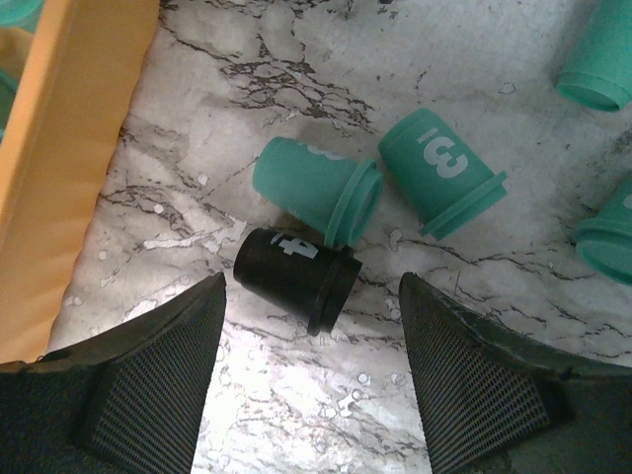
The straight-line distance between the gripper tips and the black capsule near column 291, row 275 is 1 cm.
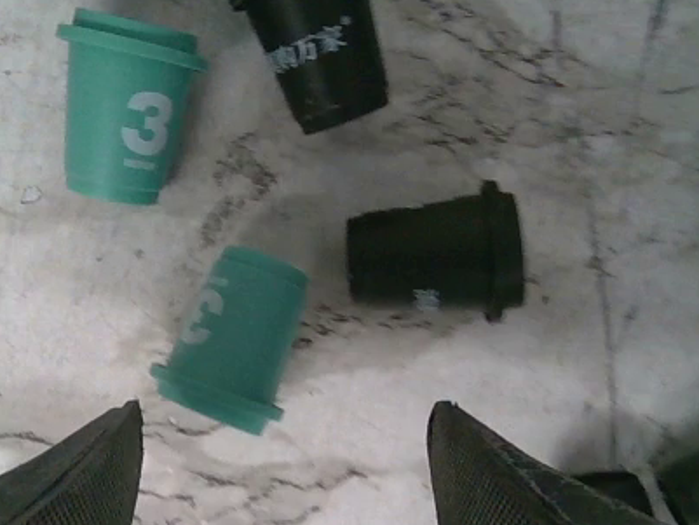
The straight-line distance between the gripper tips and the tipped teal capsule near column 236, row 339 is 3 cm.
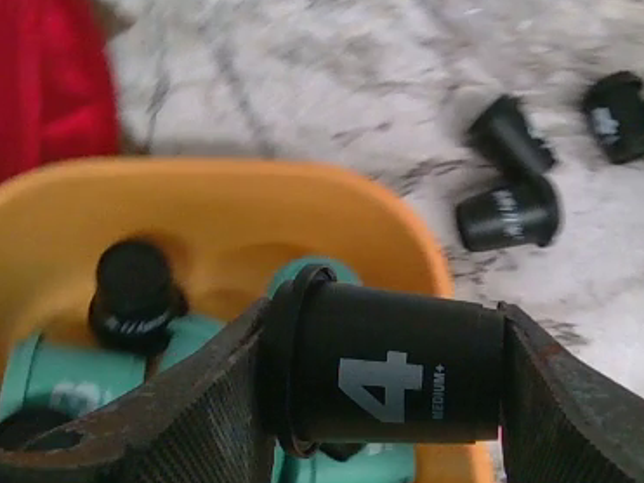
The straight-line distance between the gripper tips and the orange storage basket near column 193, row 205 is 13 cm.
